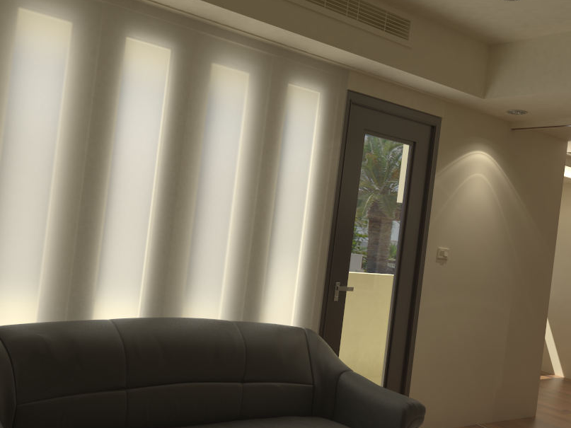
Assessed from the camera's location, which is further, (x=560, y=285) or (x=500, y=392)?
(x=560, y=285)

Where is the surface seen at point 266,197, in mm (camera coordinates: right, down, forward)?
(-120, -102, 3927)

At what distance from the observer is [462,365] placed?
17.2 ft

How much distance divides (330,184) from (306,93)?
2.06 feet

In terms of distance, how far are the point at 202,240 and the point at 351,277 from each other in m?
1.31

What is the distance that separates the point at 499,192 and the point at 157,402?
141 inches

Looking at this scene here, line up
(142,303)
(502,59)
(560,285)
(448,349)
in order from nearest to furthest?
(142,303) < (502,59) < (448,349) < (560,285)

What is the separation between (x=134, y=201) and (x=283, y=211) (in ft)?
3.34

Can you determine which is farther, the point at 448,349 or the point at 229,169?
the point at 448,349

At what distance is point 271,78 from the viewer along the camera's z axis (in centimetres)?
390

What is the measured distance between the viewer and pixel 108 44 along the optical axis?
10.7 ft

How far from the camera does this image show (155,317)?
3.51 m

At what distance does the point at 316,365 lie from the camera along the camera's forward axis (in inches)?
147

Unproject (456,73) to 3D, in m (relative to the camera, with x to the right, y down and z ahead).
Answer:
(1.21, -1.00, 4.53)

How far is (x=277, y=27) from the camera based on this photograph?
11.7ft

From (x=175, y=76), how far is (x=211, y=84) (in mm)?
240

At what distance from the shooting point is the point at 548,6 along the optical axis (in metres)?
3.89

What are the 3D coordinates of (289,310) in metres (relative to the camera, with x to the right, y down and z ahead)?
(0.03, 0.63, 4.09)

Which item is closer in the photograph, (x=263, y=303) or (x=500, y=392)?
(x=263, y=303)

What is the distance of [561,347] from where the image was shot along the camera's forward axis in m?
8.22

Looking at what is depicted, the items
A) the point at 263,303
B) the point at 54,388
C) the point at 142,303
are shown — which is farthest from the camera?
the point at 263,303

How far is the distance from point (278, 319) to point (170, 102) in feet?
5.03

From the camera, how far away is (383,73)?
4.33m
